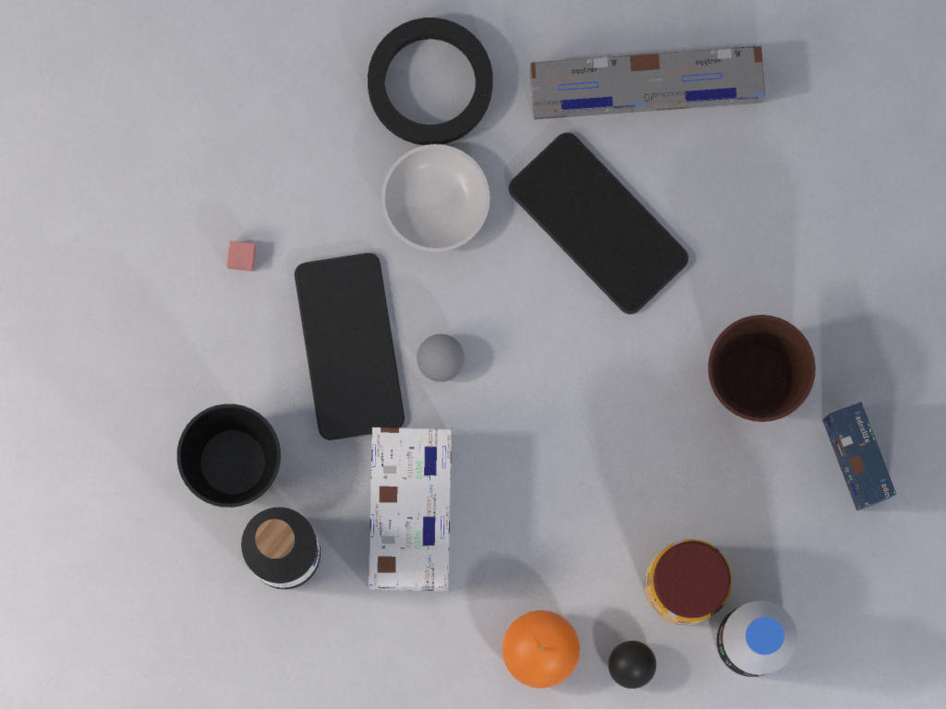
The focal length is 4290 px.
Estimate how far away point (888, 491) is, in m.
3.493
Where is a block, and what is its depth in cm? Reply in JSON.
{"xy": [241, 256], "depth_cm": 355.3}
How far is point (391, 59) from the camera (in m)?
3.582
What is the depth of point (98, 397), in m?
3.561
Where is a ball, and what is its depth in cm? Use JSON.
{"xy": [441, 357], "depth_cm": 352.7}
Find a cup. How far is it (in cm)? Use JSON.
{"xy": [228, 455], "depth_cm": 355.4}
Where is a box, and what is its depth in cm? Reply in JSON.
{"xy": [858, 456], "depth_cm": 349.5}
